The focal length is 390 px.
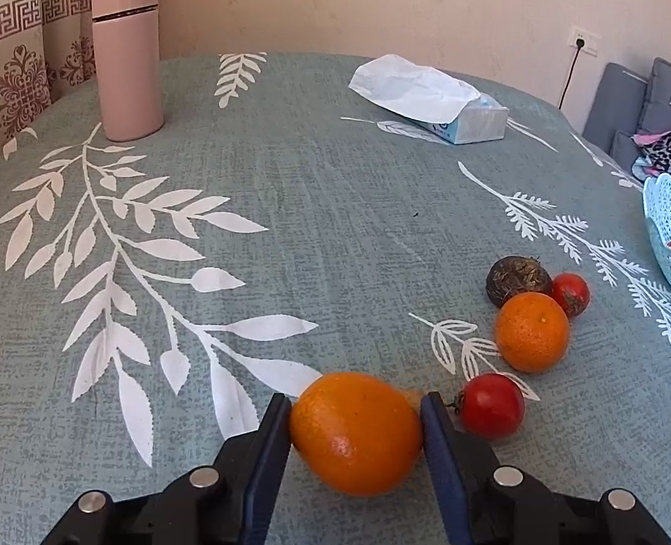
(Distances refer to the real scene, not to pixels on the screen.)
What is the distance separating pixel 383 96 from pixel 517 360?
0.994 feet

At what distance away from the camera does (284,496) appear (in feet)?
0.400

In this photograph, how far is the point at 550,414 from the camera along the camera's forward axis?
158 millimetres

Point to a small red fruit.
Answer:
(570, 293)

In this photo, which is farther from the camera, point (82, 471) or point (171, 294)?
point (171, 294)

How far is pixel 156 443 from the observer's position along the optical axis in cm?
13.1

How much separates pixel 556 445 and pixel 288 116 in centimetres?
36.1

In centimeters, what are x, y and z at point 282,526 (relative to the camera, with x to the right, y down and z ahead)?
(-2.0, 8.7, 11.3)

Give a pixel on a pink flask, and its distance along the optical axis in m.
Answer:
[127, 61], 0.280 m

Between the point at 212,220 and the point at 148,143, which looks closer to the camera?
the point at 212,220

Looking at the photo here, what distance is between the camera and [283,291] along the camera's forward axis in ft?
0.659

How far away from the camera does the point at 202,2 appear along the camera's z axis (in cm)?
91.4

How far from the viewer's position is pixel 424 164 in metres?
0.321

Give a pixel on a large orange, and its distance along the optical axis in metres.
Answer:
(357,443), 0.097 metres

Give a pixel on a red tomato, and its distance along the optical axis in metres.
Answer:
[491, 405], 0.138 metres

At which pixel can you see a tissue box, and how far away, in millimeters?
(436, 98), 346 millimeters

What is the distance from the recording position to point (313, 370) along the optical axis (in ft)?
0.549

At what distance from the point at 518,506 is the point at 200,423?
0.123 m

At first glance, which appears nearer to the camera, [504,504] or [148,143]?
[504,504]

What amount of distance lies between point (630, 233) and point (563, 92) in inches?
54.82

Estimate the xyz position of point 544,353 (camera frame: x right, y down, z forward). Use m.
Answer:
(0.097, 0.036, 0.159)

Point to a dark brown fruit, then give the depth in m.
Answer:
(518,280), 0.198 m

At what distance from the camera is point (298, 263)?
218 millimetres
